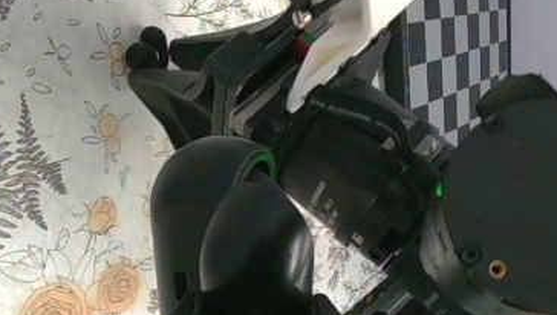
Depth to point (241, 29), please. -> Close to 315 mm.
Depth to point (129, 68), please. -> Close to 335 mm.
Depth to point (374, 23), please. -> Close to 195 mm.
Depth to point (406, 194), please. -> Close to 240 mm.
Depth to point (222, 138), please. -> Close to 147 mm.
